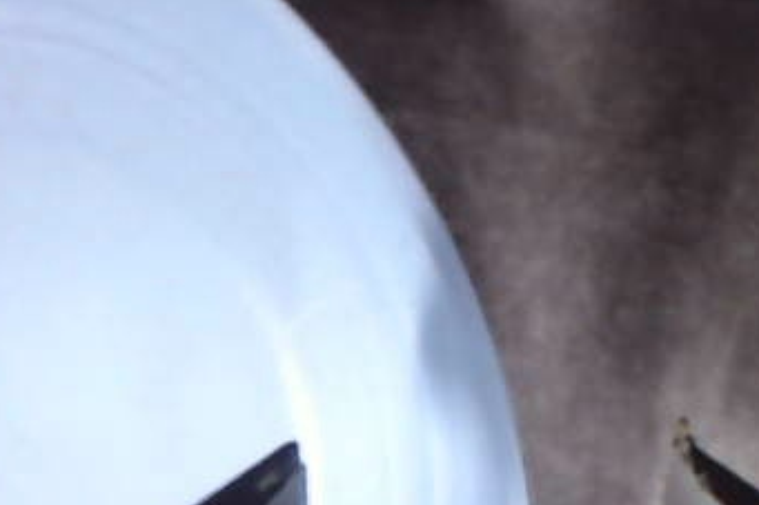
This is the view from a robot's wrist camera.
Q1. how far do I still have to push forward to be even with the plate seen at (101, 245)
A rough figure will do.
A1. 4cm

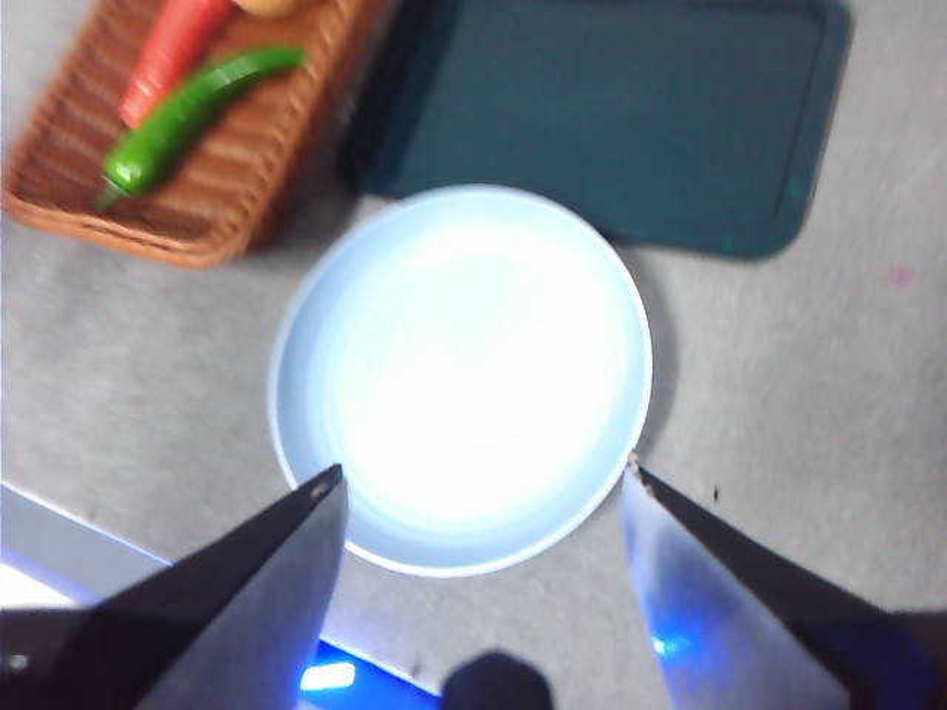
Q2. how far do I still have to push forward to be even with the pepper seen at (142, 159)
A rough figure will do.
A2. 32cm

